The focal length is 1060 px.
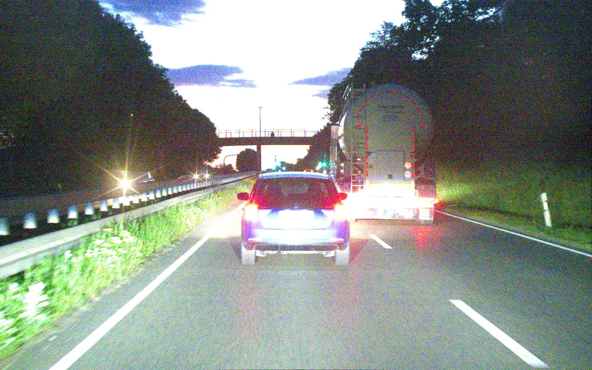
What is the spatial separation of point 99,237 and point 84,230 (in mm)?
267

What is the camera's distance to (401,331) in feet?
32.8

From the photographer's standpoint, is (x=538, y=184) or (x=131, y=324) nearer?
(x=131, y=324)

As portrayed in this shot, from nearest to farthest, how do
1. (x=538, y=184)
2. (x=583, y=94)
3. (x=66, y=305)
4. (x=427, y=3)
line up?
(x=66, y=305)
(x=538, y=184)
(x=583, y=94)
(x=427, y=3)

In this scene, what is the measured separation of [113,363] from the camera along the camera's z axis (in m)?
8.25

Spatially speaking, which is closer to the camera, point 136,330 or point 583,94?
point 136,330

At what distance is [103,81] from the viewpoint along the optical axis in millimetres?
78399

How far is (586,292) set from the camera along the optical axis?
13.3m

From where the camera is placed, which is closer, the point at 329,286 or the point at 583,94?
the point at 329,286

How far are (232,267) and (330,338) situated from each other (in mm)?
6911

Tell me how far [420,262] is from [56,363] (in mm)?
9850

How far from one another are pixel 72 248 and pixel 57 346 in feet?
13.7

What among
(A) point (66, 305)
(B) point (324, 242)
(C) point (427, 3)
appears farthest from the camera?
(C) point (427, 3)

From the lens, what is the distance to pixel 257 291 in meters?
13.0

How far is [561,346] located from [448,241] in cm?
1295

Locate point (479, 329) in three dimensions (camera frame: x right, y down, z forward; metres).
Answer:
(1.79, 1.41, 10.16)

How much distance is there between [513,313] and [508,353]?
2469 mm

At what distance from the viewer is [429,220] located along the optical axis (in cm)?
2752

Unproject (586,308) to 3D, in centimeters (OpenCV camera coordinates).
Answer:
(326, 141, 1177)

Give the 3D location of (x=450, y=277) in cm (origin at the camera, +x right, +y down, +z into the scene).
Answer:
(222, 135, 1500)

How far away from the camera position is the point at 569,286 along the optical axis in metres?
13.9

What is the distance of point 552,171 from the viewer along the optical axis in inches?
1732

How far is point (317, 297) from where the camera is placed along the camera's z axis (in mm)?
12365
